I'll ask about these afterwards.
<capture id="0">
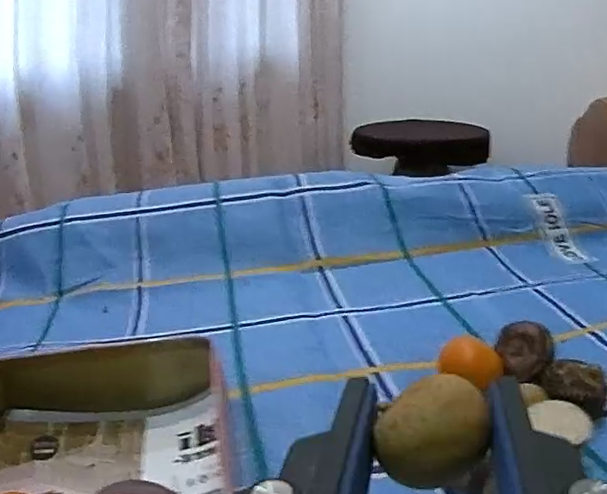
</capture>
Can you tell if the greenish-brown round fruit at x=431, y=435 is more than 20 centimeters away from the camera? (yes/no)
no
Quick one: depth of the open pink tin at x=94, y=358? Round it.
about 27 centimeters
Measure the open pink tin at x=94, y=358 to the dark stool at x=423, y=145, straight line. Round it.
about 195 centimeters
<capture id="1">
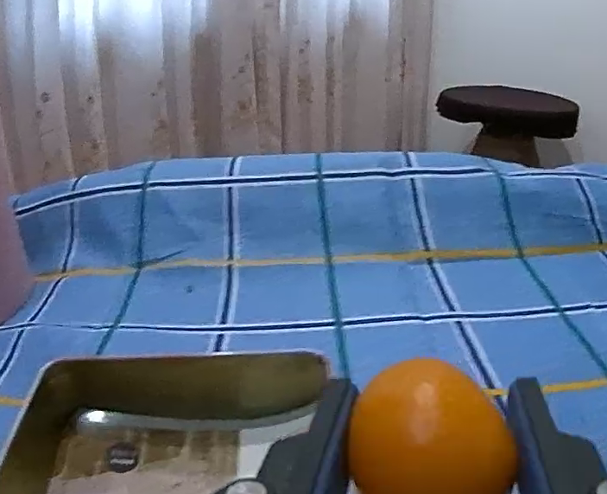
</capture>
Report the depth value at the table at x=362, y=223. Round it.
about 43 centimeters
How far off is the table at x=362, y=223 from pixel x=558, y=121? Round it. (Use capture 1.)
about 179 centimeters
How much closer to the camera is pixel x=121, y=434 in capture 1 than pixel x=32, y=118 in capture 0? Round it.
90 centimeters
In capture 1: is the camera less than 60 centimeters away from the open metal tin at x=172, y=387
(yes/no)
yes
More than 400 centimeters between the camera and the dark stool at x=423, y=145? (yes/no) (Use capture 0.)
no
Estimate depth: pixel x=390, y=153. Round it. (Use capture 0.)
about 212 centimeters
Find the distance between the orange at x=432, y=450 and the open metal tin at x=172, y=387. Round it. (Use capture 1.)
about 19 centimeters
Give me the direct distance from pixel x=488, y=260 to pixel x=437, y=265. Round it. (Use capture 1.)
about 4 centimeters
